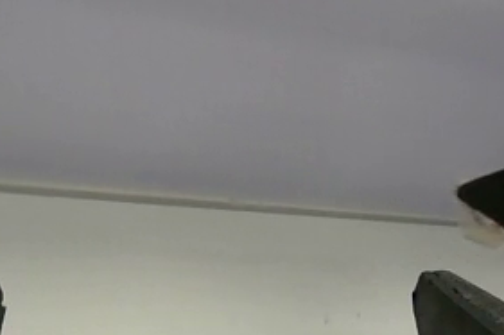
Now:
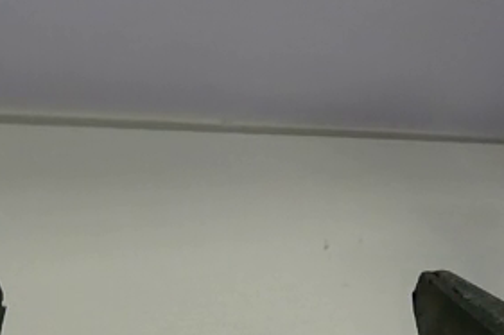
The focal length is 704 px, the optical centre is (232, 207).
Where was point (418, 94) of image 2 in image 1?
[415, 181]
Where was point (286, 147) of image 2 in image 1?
[289, 227]
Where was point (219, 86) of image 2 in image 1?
[227, 168]
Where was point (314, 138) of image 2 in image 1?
[316, 220]
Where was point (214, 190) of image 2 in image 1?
[220, 264]
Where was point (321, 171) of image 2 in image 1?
[323, 250]
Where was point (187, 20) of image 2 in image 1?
[199, 105]
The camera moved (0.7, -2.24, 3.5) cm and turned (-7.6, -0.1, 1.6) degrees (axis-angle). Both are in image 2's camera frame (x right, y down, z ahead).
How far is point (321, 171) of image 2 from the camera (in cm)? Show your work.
Same point in image 1: (323, 250)
Lens distortion: small
Without the rotation = (323, 250) rotated by (7.6, 0.1, -1.6) degrees = (324, 154)
Parallax in y = 154 − 171 = -17 px
Pixels from centre = 154 − 207 = -53 px
Depth = (focal length × move down − pixels from centre × move ahead) / parallax = (704 × (-2.24) − (-53) × 3.5) / (-17) = (-1576.96 − (-185.5)) / (-17) = -1391.46 / (-17) = 81.9 cm
